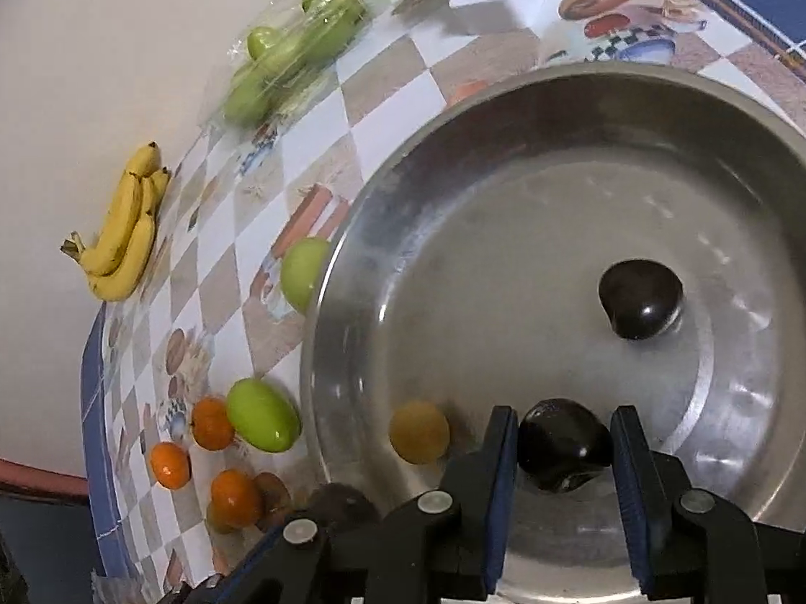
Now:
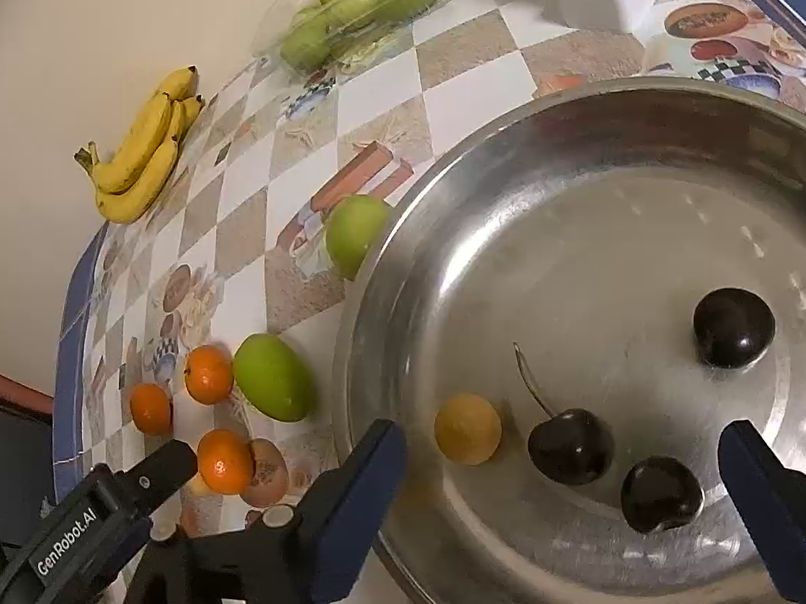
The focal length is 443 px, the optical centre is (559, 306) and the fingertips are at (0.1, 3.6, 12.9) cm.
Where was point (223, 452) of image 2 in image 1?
[234, 489]
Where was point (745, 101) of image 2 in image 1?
[623, 72]
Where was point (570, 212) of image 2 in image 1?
[484, 215]
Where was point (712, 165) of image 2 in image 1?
[610, 141]
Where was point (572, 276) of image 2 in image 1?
[492, 276]
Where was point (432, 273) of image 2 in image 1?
[371, 299]
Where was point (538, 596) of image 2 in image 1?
[507, 579]
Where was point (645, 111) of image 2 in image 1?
[533, 105]
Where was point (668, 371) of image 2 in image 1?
[588, 351]
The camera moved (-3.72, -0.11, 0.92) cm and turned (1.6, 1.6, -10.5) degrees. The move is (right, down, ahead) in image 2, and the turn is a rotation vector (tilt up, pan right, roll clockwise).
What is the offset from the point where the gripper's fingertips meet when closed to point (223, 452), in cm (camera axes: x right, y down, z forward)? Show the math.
Same point in image 1: (234, 489)
Lens distortion: too large to triangulate
Depth: about 17.4 cm
Right of the camera: about -17.7 cm
Down from the camera: about 7.7 cm
Offset = (right, down, depth) - fingertips = (-17.7, 7.7, 17.4) - (0.1, 3.6, 12.9) = (-17.8, 4.1, 4.5) cm
Would closing now pinch that exact spot? no
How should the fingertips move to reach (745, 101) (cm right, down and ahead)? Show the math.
Same point in image 1: (623, 72)
Lens distortion: too large to triangulate
Depth: about 15.4 cm
Right of the camera: about 7.5 cm
Down from the camera: about -8.3 cm
Offset = (right, down, depth) - fingertips = (7.5, -8.3, 15.4) - (0.1, 3.6, 12.9) = (7.4, -11.9, 2.5) cm
Would closing now pinch that exact spot? no
